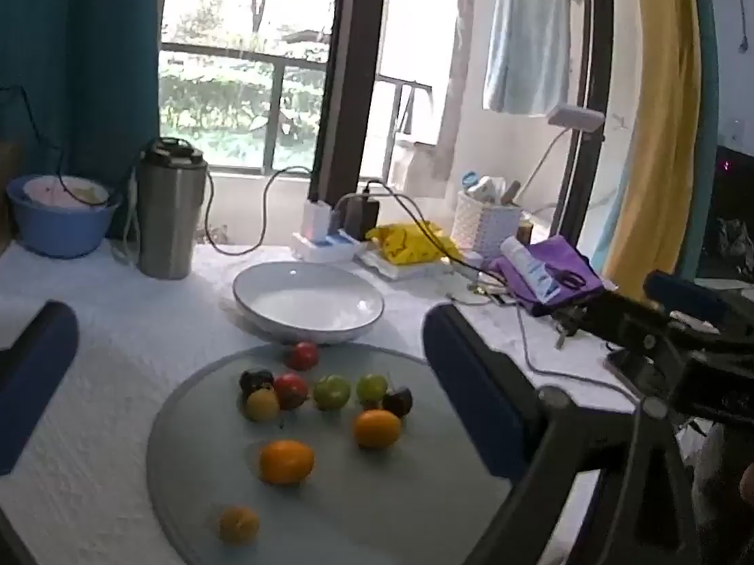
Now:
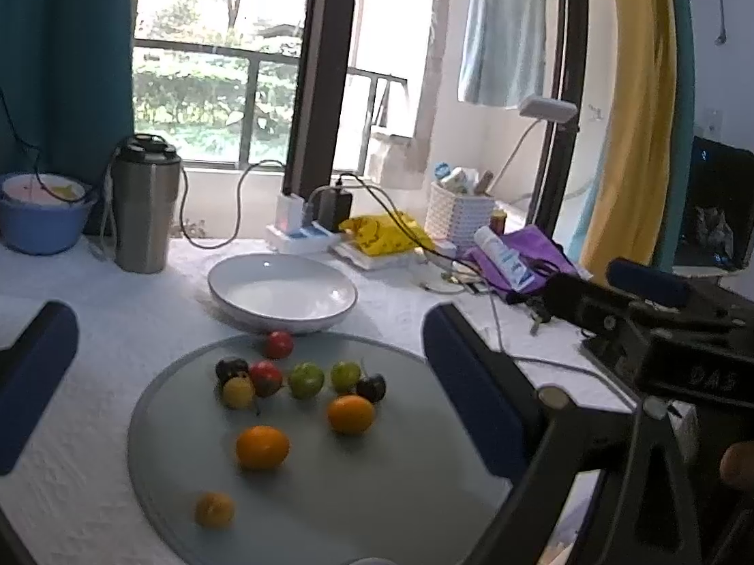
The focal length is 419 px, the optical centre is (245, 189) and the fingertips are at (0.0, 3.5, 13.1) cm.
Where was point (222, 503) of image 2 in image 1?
[249, 518]
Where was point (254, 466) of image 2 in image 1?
[278, 481]
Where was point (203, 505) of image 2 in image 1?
[229, 520]
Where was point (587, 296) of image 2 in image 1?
[628, 314]
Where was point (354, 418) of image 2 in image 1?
[380, 432]
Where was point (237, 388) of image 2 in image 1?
[261, 400]
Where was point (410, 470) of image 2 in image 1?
[435, 488]
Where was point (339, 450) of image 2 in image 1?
[365, 464]
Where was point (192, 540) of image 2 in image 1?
[211, 555]
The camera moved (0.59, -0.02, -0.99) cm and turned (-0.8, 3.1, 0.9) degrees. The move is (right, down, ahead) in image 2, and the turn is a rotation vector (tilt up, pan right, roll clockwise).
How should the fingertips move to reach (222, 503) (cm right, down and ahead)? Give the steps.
Same point in image 1: (249, 518)
Lens distortion: too large to triangulate
Depth by eye ≈ 19.8 cm
Right of the camera ≈ -1.4 cm
Down from the camera ≈ 18.7 cm
From the fingertips = (right, down, depth) - fingertips = (-1.4, 18.7, 19.8) - (0.0, 3.5, 13.1) = (-1.4, 15.2, 6.7) cm
If I closed now, would that point be between the fingertips? no
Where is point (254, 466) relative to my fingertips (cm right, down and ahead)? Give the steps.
Same point in image 1: (278, 481)
Lens distortion: too large to triangulate
Depth by eye ≈ 24.2 cm
Right of the camera ≈ 0.6 cm
Down from the camera ≈ 19.0 cm
From the fingertips = (right, down, depth) - fingertips = (0.6, 19.0, 24.2) - (0.0, 3.5, 13.1) = (0.6, 15.5, 11.1) cm
If I closed now, would that point be between the fingertips? no
